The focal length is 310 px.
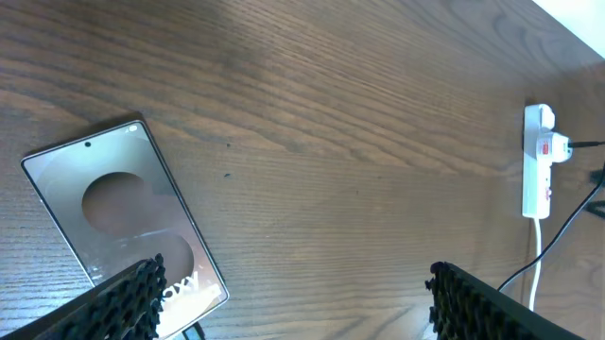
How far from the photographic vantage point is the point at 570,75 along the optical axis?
0.696m

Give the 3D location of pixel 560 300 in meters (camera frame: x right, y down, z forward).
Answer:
(0.552, 0.283, 0.659)

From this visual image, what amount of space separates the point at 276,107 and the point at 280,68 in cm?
3.8

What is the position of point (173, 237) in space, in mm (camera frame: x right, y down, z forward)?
(-102, 52, 237)

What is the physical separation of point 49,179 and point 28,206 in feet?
0.075

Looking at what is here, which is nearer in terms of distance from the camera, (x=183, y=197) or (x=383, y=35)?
(x=183, y=197)

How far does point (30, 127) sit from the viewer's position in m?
0.200

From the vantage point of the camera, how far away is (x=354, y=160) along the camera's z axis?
1.147 feet

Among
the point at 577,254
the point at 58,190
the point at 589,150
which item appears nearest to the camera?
the point at 58,190

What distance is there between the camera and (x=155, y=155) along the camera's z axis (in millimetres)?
230

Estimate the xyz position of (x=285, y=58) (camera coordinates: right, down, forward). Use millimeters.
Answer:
(-20, -111, 301)

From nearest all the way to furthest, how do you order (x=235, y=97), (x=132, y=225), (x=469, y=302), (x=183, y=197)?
1. (x=469, y=302)
2. (x=132, y=225)
3. (x=183, y=197)
4. (x=235, y=97)

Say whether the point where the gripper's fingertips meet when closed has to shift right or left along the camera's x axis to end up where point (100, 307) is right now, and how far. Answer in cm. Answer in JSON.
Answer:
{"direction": "left", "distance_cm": 4.5}

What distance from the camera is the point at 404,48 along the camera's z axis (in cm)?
39.5

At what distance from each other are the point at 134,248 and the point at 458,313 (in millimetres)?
219

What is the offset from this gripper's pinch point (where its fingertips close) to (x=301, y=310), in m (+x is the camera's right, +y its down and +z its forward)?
(-0.003, 0.108, 0.215)

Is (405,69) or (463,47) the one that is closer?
(405,69)

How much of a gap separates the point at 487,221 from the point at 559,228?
0.974 ft

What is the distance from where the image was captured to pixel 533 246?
0.591 metres

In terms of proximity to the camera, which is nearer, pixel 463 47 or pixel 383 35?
pixel 383 35

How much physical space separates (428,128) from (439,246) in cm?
16.7

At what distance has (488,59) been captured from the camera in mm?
506

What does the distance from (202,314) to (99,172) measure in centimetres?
13.5

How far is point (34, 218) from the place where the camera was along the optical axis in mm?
201

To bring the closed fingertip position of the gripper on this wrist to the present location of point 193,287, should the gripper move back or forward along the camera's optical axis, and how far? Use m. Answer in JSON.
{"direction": "forward", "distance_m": 0.148}

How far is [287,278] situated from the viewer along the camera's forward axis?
303 mm

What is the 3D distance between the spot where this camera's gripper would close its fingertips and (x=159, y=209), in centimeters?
17.5
